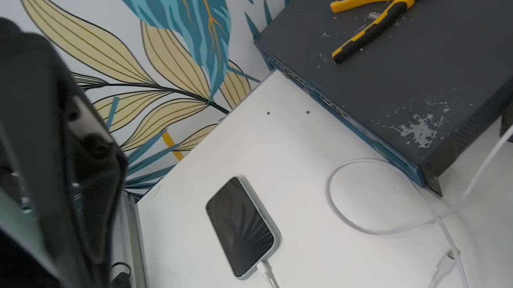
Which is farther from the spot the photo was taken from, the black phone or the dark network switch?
The black phone.
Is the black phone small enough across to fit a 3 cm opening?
Nope.
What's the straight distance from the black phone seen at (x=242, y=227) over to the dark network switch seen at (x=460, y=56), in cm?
33.0 cm.
